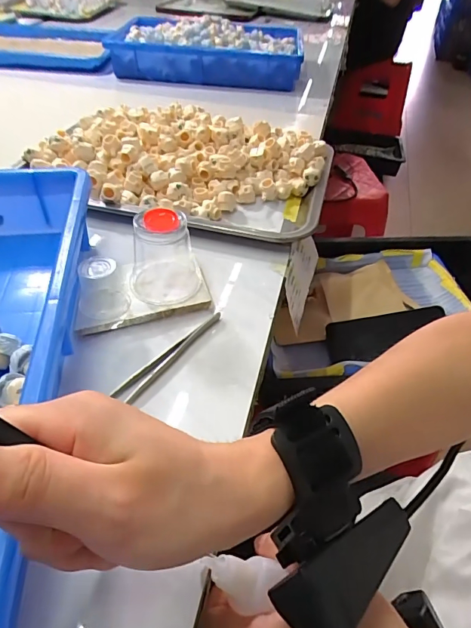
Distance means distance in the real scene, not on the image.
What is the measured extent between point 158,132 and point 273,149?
13.4 cm

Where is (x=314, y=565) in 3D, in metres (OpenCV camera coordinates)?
(0.032, 0.103, 0.173)

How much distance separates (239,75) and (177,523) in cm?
81.0

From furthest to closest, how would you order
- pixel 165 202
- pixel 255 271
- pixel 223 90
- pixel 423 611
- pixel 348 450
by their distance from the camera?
pixel 223 90 > pixel 165 202 > pixel 255 271 > pixel 423 611 > pixel 348 450

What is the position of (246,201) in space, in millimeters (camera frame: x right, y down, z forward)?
(12, -126, 471)

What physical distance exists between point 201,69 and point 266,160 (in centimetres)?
39.3

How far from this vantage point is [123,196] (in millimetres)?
441

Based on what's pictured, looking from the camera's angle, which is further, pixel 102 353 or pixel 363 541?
pixel 102 353

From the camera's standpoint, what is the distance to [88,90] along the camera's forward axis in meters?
0.763

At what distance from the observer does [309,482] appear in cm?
17.6

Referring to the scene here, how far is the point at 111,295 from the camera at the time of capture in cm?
34.2

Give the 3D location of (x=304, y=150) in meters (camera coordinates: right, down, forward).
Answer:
(0.080, -0.190, 0.490)

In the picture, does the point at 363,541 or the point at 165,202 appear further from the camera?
the point at 165,202

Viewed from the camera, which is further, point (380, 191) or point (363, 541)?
point (380, 191)

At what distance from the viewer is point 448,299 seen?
66.4 centimetres

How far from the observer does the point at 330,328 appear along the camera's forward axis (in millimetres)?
619

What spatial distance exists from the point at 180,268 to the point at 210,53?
1.858ft

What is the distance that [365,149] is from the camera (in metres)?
2.214

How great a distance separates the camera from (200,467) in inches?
6.13

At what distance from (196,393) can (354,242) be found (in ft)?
1.738

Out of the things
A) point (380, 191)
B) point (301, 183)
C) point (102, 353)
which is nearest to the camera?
point (102, 353)

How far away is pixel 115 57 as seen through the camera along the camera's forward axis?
757 millimetres

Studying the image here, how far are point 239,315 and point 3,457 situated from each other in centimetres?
23.7
